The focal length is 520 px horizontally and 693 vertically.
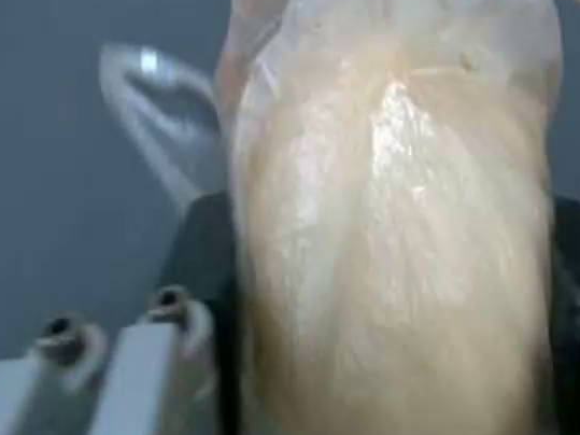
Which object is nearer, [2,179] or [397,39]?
[397,39]

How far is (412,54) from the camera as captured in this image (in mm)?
90

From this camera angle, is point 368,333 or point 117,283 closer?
point 368,333

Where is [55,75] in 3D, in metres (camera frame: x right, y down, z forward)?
(-0.070, -0.032, 0.164)

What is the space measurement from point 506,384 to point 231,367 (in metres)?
0.046

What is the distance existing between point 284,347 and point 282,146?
25 mm

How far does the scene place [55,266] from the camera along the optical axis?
0.423 feet

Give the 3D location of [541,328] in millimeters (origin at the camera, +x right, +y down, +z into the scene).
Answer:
(42, 14, 84)

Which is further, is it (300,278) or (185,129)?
(185,129)

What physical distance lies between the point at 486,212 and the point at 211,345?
47 mm

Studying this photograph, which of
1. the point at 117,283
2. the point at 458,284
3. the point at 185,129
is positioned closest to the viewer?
the point at 458,284

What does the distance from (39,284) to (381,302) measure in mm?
84

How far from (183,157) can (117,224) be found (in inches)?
0.88

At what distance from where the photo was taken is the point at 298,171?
8.8 centimetres

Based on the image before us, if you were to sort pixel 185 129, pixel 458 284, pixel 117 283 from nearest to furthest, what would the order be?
pixel 458 284 → pixel 117 283 → pixel 185 129

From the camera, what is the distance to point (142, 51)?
167 millimetres

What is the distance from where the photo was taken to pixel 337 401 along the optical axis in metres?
0.086

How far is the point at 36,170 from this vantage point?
14.4 cm

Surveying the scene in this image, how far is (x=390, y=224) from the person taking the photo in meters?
0.083

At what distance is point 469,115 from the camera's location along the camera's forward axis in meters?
0.087

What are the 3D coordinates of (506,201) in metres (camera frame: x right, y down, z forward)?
(0.036, -0.002, 0.084)

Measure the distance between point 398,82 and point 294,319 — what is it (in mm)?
34

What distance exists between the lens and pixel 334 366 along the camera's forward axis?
0.085m
